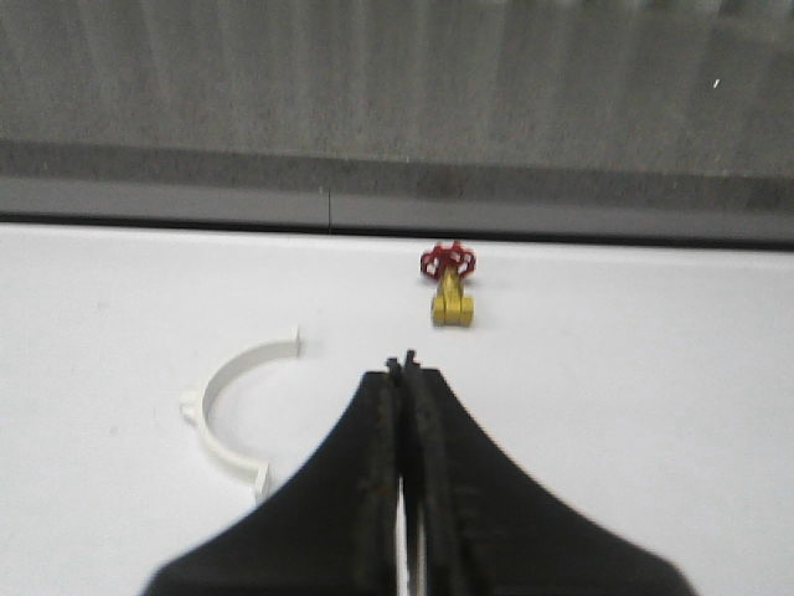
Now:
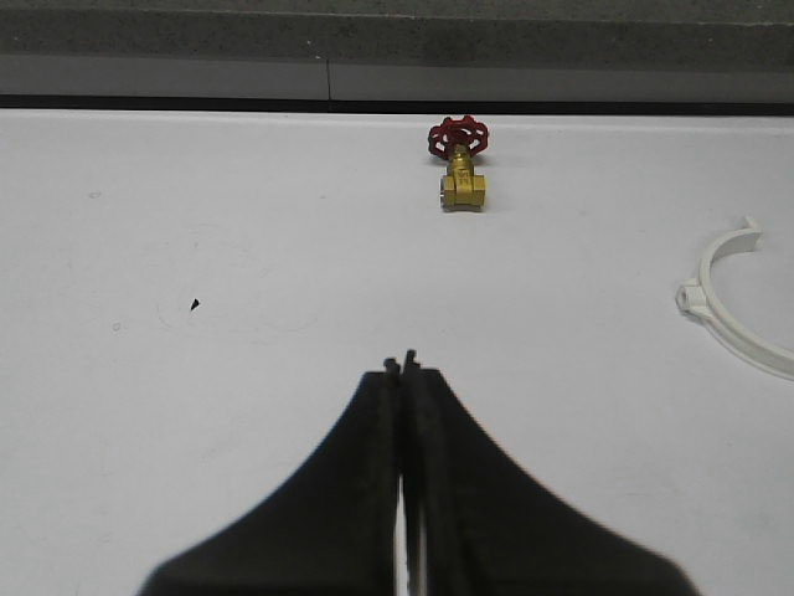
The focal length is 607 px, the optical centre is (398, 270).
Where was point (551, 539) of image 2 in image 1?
on the gripper
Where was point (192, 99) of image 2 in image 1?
[202, 224]
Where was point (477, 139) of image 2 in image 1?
[465, 264]
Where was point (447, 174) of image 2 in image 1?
[437, 295]
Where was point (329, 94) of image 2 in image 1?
[329, 222]
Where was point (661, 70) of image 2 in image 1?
[632, 209]
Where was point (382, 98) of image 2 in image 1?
[378, 227]
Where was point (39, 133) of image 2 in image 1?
[55, 250]
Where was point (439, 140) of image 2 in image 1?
[430, 265]
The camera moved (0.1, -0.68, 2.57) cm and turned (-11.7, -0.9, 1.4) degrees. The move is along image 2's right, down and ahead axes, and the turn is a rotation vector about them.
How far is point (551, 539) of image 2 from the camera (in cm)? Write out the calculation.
Same point in image 1: it moves with the camera, so can't triangulate
Estimated depth ≈ 6.5 cm
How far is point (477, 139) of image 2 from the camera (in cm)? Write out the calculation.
Same point in image 1: (465, 264)
Lens distortion: small
Without the rotation = (465, 264) rotated by (11.7, 0.9, -1.4) degrees = (475, 136)
Shift in y = 136 − 139 = -3 px, too small to triangulate
Estimated depth ≈ 51.1 cm
